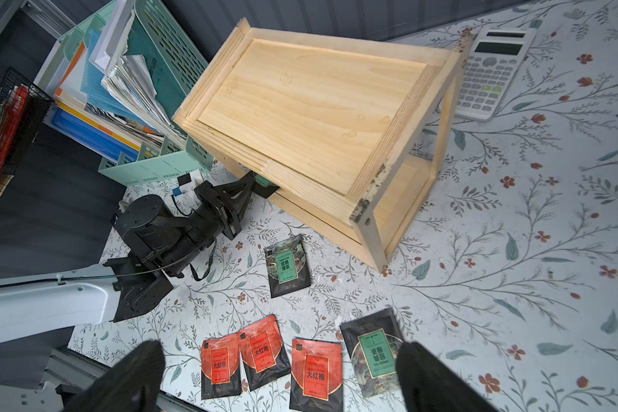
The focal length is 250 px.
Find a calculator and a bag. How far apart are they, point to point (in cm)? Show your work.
Calculator: at (500, 47), depth ≈ 41.9 cm
Bag: at (316, 358), depth ≈ 38.2 cm
Gap in the image plane ≈ 56.2 cm
Depth gap = 41.9 - 38.2 = 3.7 cm
Distance = √(gap in the image plane² + depth gap²) = √(56.2² + 3.7²) = 56.3 cm
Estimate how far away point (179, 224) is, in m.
0.383
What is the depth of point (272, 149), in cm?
28.3
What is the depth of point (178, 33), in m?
0.567
